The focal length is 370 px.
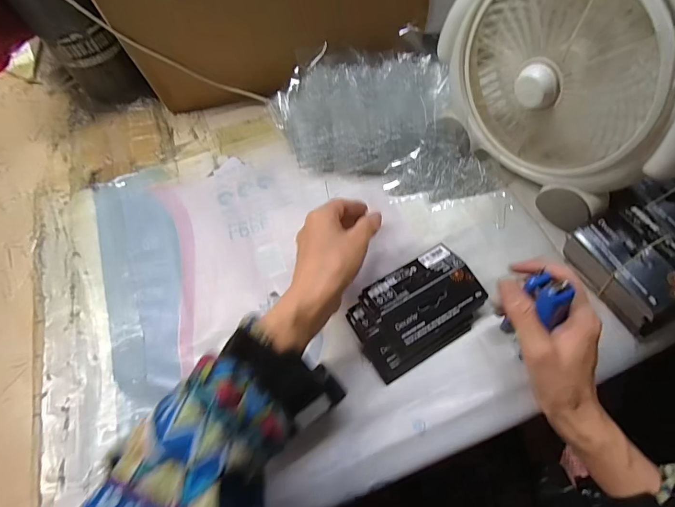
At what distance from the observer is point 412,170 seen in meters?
0.43

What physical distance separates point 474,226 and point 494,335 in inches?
4.90

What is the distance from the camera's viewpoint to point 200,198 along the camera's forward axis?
461 mm

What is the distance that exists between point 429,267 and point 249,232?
0.689 ft

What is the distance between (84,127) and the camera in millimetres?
544

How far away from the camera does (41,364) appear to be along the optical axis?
395 millimetres

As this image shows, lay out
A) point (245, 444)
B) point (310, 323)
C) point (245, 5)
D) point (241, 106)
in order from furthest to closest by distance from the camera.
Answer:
point (241, 106), point (245, 5), point (310, 323), point (245, 444)

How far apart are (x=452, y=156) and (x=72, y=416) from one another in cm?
45.9

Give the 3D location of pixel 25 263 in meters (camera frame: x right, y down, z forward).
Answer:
(-0.345, 0.011, 0.453)

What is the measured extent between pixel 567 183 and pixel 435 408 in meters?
0.26

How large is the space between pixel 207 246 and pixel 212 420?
24.7cm

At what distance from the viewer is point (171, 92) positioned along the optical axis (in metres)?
0.51

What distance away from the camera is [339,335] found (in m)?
0.37

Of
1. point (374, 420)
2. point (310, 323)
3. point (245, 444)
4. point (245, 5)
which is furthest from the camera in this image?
point (245, 5)

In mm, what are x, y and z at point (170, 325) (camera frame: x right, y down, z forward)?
(-169, 74, 404)

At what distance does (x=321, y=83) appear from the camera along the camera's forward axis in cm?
45.8

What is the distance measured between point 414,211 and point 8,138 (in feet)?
1.85

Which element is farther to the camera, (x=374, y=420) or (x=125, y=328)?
(x=125, y=328)

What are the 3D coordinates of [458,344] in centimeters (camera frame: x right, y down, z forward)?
(11.9, 8.8, 35.0)

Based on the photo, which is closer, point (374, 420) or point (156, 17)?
point (374, 420)

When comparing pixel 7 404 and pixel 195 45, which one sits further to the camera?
pixel 195 45

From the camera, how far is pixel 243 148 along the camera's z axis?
1.631 feet

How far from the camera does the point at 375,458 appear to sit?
30.7 centimetres
